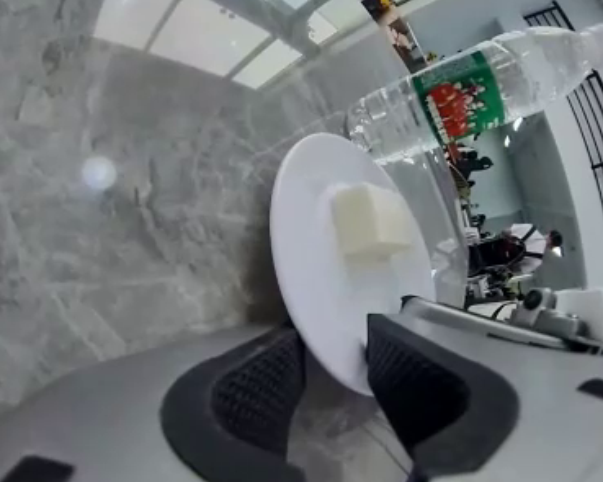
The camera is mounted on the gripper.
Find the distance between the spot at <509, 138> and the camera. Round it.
That's 356cm.
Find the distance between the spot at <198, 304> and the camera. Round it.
That's 9cm.
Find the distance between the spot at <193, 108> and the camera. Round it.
That's 9cm.
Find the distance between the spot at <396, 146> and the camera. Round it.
That's 17cm.
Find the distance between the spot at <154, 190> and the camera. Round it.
That's 8cm.
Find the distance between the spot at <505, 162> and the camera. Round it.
That's 371cm.
